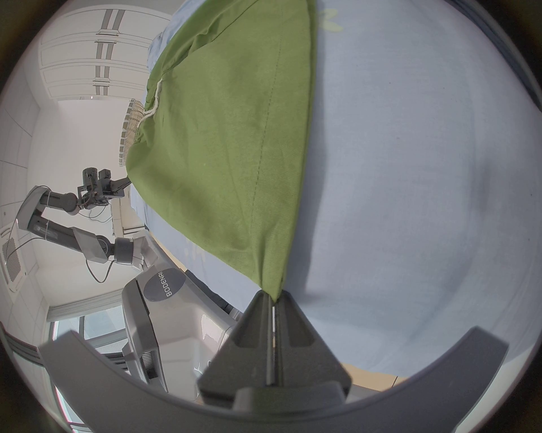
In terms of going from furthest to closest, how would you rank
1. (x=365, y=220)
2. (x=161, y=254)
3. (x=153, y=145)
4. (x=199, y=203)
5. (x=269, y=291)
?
(x=161, y=254)
(x=153, y=145)
(x=199, y=203)
(x=269, y=291)
(x=365, y=220)

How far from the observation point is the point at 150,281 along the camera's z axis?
0.643 feet

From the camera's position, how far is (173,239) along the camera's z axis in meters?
0.19

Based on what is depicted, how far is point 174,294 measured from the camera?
17.7 cm

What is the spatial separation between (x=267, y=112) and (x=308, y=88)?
0.079ft

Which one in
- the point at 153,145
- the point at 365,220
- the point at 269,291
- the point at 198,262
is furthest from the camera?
the point at 153,145

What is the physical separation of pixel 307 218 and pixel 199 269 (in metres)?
0.13

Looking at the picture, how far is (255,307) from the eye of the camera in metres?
0.07

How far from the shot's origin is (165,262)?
25.2cm

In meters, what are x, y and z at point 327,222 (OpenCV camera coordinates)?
(0.025, 0.003, 0.062)

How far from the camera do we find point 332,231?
0.06m

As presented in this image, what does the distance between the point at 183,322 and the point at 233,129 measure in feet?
0.72

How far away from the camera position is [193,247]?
14.6cm

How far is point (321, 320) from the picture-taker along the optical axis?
67 mm

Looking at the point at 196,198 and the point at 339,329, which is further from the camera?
the point at 196,198

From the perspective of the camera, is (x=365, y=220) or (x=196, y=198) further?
(x=196, y=198)

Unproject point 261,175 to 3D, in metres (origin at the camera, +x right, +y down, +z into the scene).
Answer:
(-0.005, -0.022, 0.076)

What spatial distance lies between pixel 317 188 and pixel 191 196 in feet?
0.36

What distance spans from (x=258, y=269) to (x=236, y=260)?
2.1 centimetres

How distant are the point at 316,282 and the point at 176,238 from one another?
0.616ft

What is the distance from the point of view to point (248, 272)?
94 millimetres

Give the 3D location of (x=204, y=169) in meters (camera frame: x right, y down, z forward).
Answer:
(-0.055, -0.039, 0.112)

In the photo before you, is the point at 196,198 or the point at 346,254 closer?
the point at 346,254
